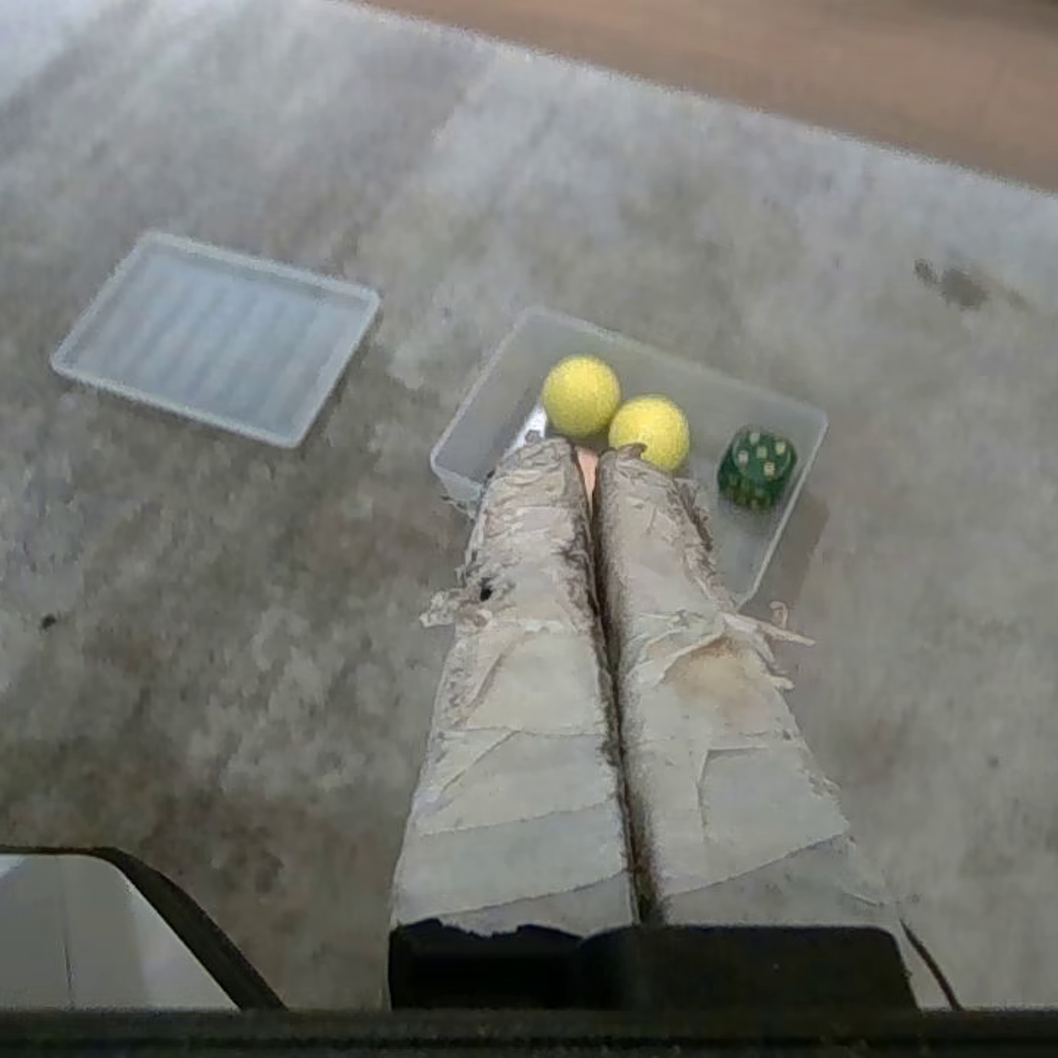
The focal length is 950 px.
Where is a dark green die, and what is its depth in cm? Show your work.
Position in the image: (756, 465)
Edge pixels: (744, 508), (769, 432)
Apparent span = sqrt((769 - 744)^2 + (508 - 432)^2) = 80 px
Real span ≈ 6.2 cm
Distance = focal length * real span / apparent span = 950 * 6.2 / 80 = 73.6 cm
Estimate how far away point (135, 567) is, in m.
0.792
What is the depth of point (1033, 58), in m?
1.018
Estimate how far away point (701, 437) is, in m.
0.796
